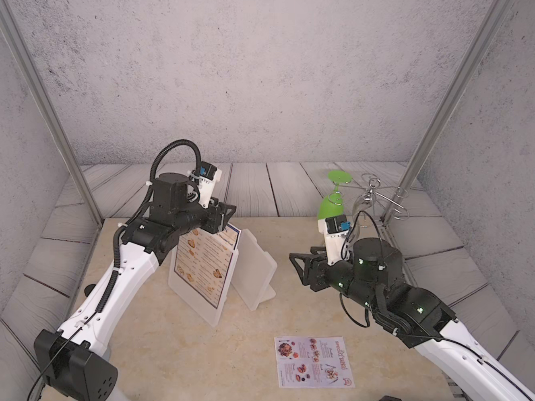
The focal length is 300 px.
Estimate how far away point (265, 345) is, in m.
0.90
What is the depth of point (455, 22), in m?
0.77
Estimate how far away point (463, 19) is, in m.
0.76
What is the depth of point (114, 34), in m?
0.79
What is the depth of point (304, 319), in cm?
95.4
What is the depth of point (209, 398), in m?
0.81
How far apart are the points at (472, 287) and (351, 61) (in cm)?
71.3
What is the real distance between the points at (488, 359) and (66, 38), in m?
1.11
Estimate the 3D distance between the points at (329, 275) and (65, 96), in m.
0.89
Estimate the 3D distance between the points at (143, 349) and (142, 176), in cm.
60.4
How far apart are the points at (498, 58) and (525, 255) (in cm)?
48.8
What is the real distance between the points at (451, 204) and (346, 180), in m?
0.32
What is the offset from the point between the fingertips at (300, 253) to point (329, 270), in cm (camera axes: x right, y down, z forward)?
3.2, 2.9, -10.0
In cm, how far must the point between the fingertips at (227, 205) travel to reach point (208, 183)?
11.1
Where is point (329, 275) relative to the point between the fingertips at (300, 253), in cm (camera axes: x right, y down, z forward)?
3.2, 3.7, -10.0
